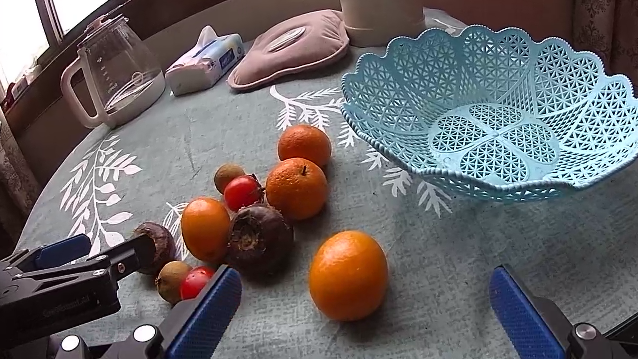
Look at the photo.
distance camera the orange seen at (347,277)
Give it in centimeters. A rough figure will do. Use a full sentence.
The estimated depth of the orange seen at (347,277) from the camera is 13 cm.

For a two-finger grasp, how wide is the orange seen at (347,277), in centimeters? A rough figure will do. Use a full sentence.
Edge to edge, the orange seen at (347,277) spans 4 cm.

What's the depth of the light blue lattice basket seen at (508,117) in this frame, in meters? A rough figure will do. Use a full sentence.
The camera is separated from the light blue lattice basket seen at (508,117) by 0.23 m.

